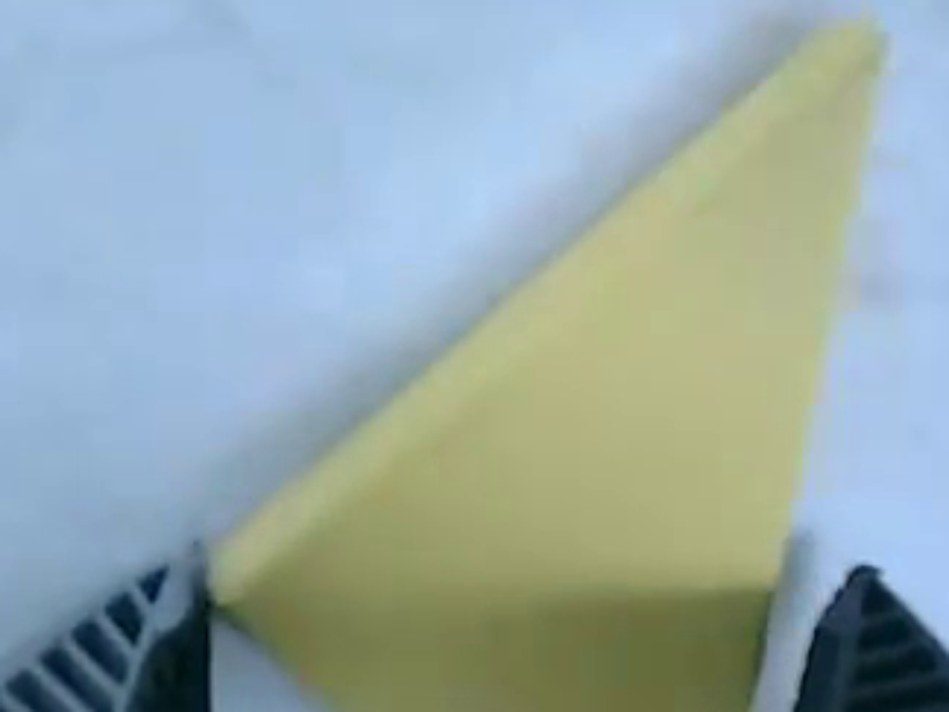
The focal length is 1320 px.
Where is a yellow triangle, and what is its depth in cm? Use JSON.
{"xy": [516, 578], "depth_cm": 11.3}
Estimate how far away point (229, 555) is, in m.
0.116
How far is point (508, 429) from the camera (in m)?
0.108
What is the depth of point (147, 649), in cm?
10.2
